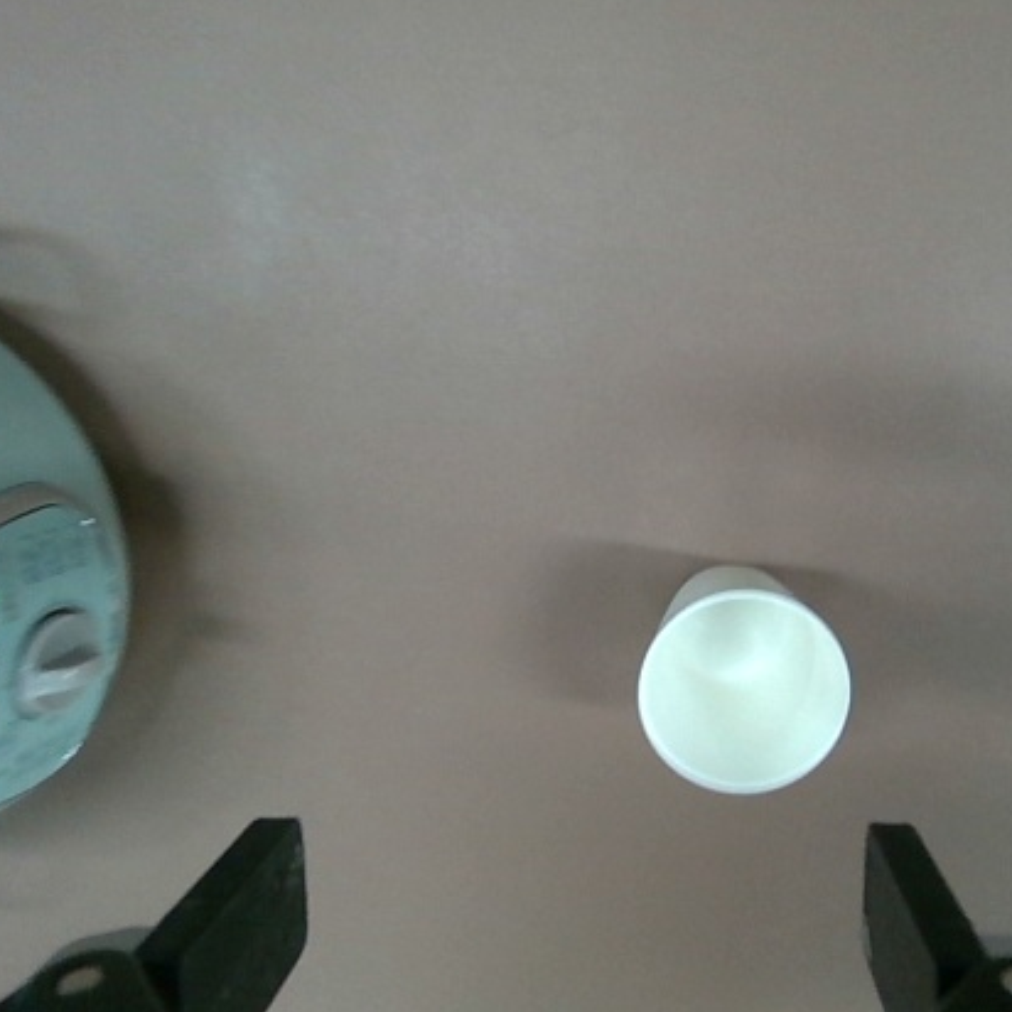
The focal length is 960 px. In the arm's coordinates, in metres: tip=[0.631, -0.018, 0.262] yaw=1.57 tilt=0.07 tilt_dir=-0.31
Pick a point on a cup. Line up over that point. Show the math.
Cup: pixel (711, 664)
Where the gripper would land: (634, 560)
Gap right in the picture ≈ 0.033 m
Gap up in the picture ≈ -0.039 m
Picture right, in the arm's axes = (cos(yaw), sin(yaw)) = (cos(1.57), sin(1.57)) = (0.001, 1.000)
Picture up, in the arm's axes = (-sin(yaw), cos(yaw)) = (-1.000, 0.001)
Move = gap right × picture right + gap up × picture up = 0.033 × (0.001, 1.000) + (-0.039) × (-1.000, 0.001) = (0.039, 0.033) m
Goal = tip + move = (0.631, -0.018) + (0.039, 0.033) = (0.670, 0.015) m
Distance to move = √(0.039² + 0.033²) = 0.051 m
Lined up before moving (within 0.02 m)? 0.051 ≥ 0.02, so no
